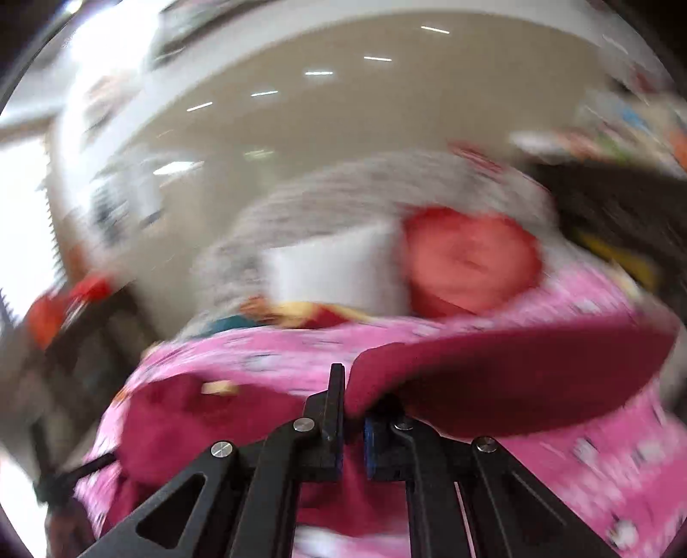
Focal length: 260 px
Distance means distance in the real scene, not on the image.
I want to know how far point column 219, row 156 is from point column 180, row 275. 28.4 inches
From where this photo was taken, how far away is point column 219, row 156? 39.4 inches
Range to point column 531, row 270? 21.0 inches
Please verify whether the lens is less than 20 inches from point column 326, row 130. no
What's the additional depth of point column 180, row 275 compared with point column 159, row 468? 43.0 inches
